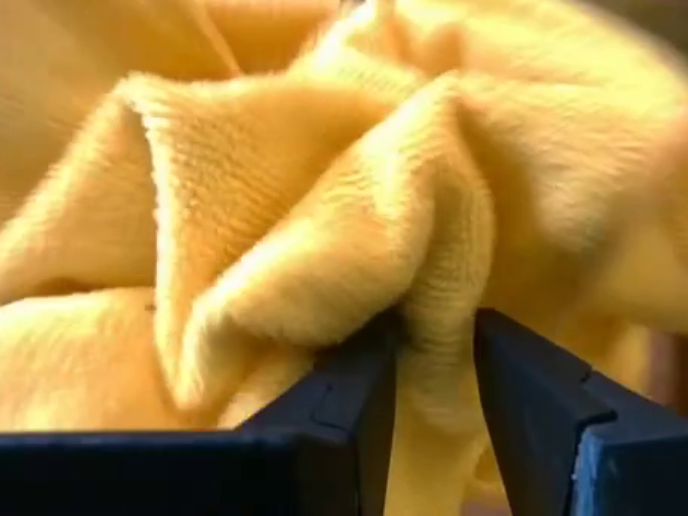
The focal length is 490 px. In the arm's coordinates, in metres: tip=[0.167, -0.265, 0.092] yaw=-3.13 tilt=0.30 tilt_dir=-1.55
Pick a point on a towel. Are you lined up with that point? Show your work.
Towel: at (227, 163)
Going straight down, the gripper lands at: (442, 328)
Error right in the image ≈ -0.043 m
Error up in the image ≈ 0.034 m
Image right, in the arm's axes = (cos(yaw), sin(yaw)) = (cos(-3.13), sin(-3.13)) = (-1.000, -0.012)
Image up, in the arm's axes = (-sin(yaw), cos(yaw)) = (0.012, -1.000)
Move = error right × image right + error up × image up = -0.043 × (-1.000, -0.012) + 0.034 × (0.012, -1.000) = (0.043, -0.033) m
Target = tip + move = (0.167, -0.265) + (0.043, -0.033) = (0.210, -0.298) m
Distance to move = √(0.043² + (-0.033)²) = 0.054 m
Lined up (within 0.02 m)? 0.054 ≥ 0.02, so no
